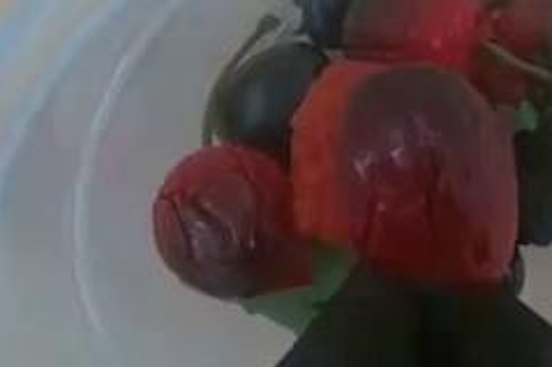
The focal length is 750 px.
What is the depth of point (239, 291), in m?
0.11
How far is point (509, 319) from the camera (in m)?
0.08
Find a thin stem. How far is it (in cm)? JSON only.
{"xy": [269, 21], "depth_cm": 14.3}
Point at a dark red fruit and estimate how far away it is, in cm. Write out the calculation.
Location: (412, 19)
Endpoints: (354, 7), (480, 24)
Span in pixels = sqrt((480 - 354)**2 + (24 - 7)**2) = 127 px
True span ~ 2.0 cm
Depth = focal length * true span / span in pixels = 750 * 2.0 / 127 = 11.8 cm
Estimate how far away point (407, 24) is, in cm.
11.2
